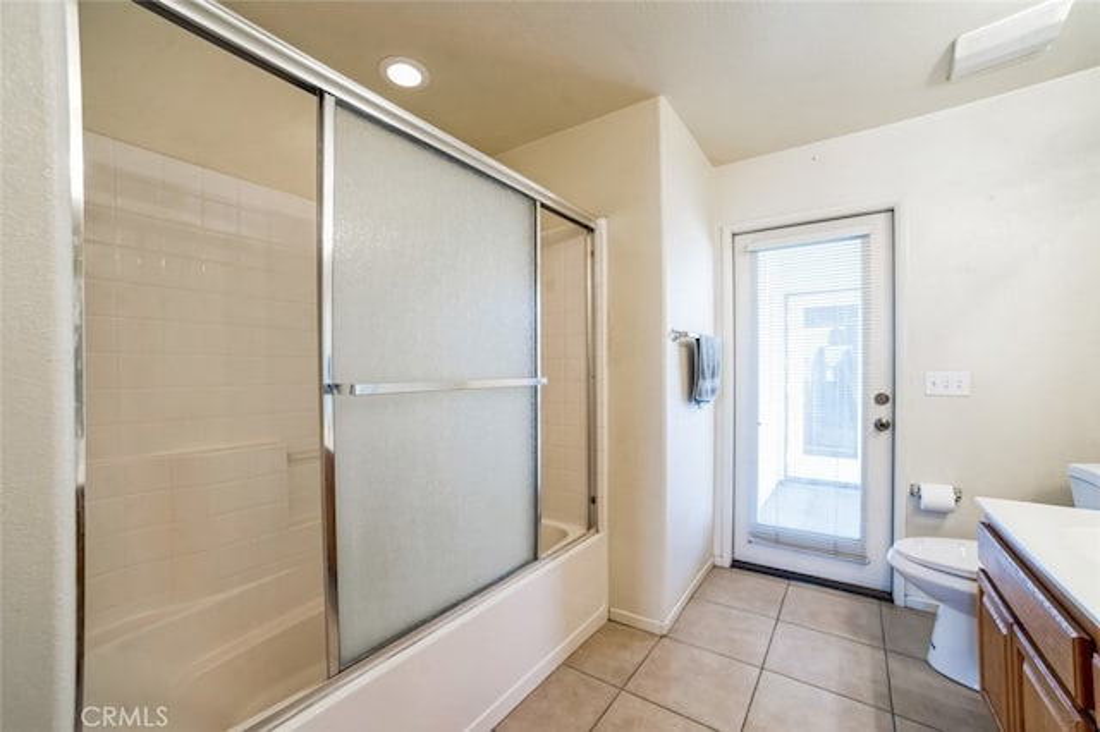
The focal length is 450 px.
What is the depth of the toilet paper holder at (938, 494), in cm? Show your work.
Opposite edges: (909, 494), (961, 494)
True size: about 25.3 cm
Size in the image = 961 - 909 = 52 px
Distance = focal length * true size / size in the image = 450 * 25.3 / 52 = 218.9 cm
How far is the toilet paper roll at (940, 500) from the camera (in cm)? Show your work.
Opposite edges: (919, 498), (958, 498)
True size: about 18.2 cm
Size in the image = 958 - 919 = 39 px
Distance = focal length * true size / size in the image = 450 * 18.2 / 39 = 210.0 cm
